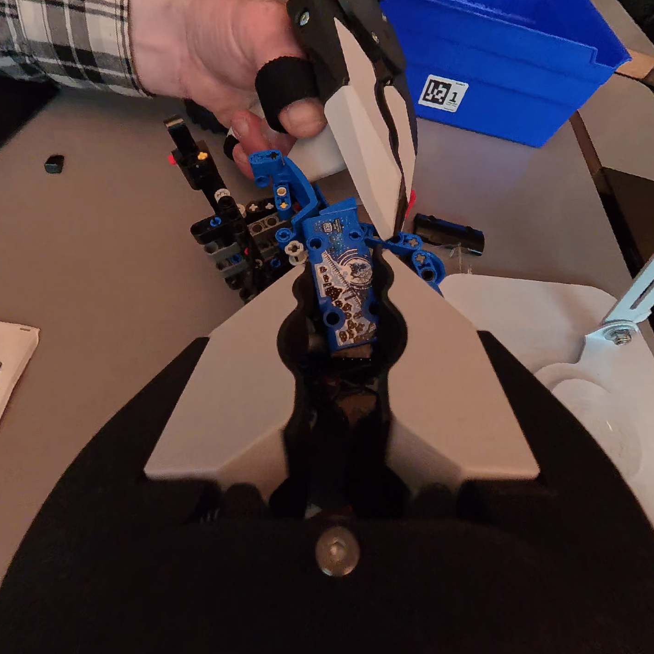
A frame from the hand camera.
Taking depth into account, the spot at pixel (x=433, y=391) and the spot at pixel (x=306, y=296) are 0.058 m apart.
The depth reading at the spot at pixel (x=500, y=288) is 0.273 m.
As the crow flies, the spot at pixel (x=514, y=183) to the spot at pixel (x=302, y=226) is 0.292 m.
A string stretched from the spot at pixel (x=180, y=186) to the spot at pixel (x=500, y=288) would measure 0.249 m.
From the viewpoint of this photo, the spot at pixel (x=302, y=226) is 0.149 m away.
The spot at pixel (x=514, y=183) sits 0.344 m from the camera.
